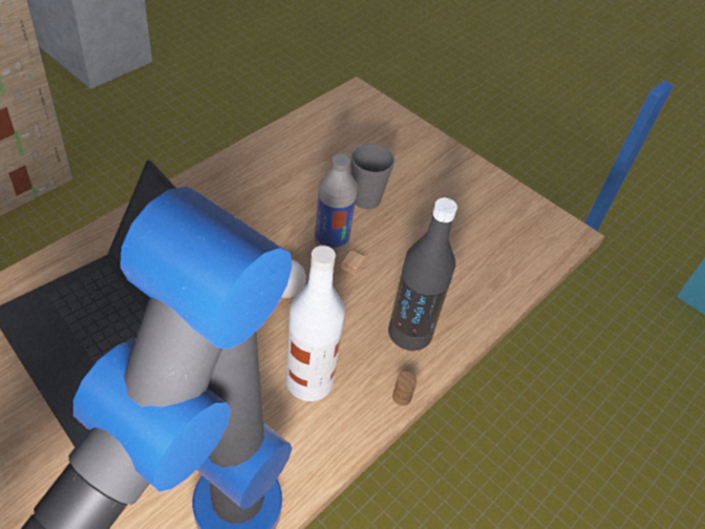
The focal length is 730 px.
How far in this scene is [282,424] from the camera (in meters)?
1.094

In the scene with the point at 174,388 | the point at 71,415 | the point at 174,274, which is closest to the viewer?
the point at 174,274

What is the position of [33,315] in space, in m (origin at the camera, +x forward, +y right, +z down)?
(1.158, -0.515, 0.082)

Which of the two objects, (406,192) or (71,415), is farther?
(406,192)

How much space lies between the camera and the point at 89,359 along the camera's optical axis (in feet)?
3.664

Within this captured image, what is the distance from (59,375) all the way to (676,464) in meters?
1.824

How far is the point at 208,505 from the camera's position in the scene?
3.171 feet

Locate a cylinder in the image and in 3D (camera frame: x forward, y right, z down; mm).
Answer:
(404, 388), at (1099, 78, 187)

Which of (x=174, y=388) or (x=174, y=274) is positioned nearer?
(x=174, y=274)

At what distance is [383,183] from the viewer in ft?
4.450

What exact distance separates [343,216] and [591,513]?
1.303 metres

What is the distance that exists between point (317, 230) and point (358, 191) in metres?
0.128

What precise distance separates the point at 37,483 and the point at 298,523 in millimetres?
366

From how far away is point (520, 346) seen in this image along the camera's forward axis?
2399 millimetres

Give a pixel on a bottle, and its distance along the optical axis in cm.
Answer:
[424,282], 107.2 cm

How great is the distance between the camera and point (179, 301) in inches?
21.50

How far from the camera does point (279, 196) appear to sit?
4.616 feet

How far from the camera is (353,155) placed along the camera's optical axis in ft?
4.442

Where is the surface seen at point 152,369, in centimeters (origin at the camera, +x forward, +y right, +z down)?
(58.4, -16.2, 8.5)
